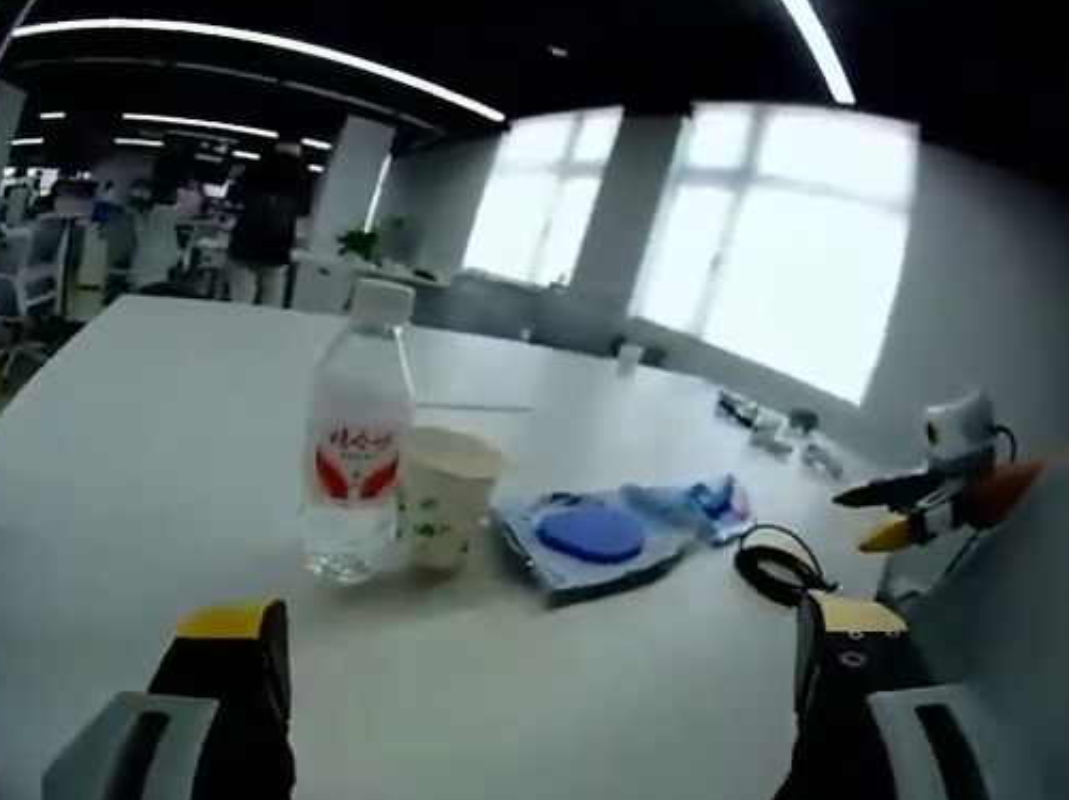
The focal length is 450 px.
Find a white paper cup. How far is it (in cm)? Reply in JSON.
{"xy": [438, 538], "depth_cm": 27.3}
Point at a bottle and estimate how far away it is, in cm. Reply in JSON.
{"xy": [363, 391], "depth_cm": 21.3}
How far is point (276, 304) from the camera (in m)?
2.51
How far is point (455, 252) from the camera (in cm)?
461.4
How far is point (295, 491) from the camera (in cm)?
32.0
